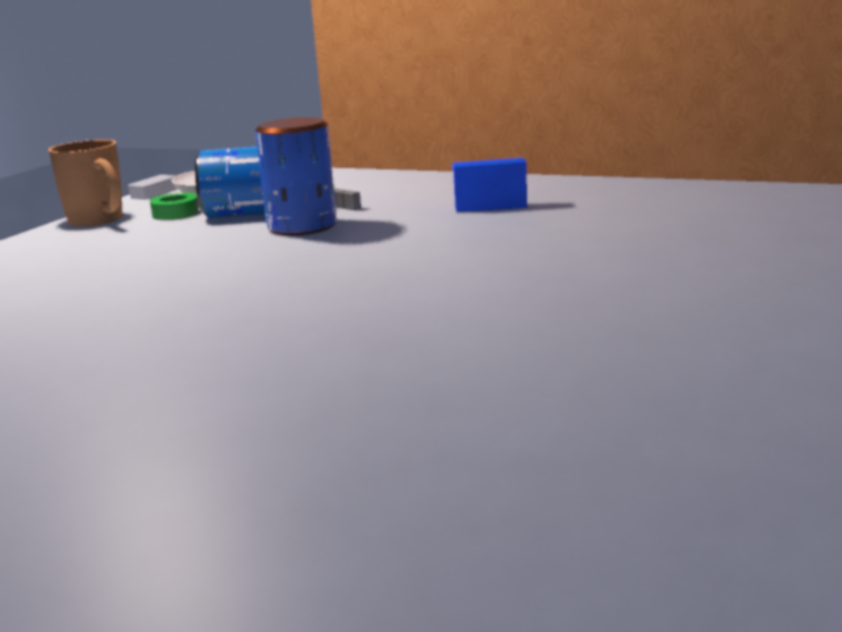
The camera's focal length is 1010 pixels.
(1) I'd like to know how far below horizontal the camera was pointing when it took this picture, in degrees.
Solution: 20
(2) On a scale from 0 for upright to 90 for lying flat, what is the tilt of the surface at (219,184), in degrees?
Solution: 9
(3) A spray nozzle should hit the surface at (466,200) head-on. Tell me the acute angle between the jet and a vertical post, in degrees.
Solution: 90
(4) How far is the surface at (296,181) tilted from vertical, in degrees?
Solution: 0
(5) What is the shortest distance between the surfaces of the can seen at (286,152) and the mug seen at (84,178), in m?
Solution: 0.166
